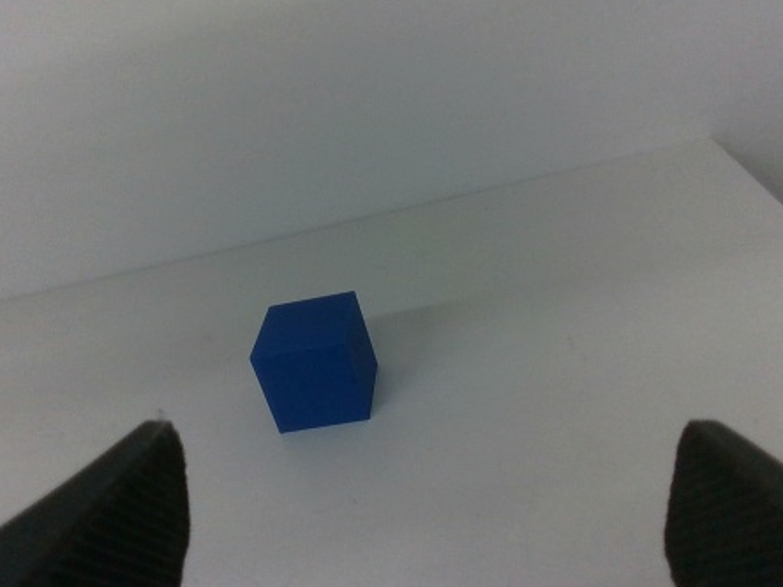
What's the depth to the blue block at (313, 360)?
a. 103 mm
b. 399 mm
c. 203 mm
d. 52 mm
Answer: b
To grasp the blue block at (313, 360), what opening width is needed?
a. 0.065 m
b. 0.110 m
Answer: a
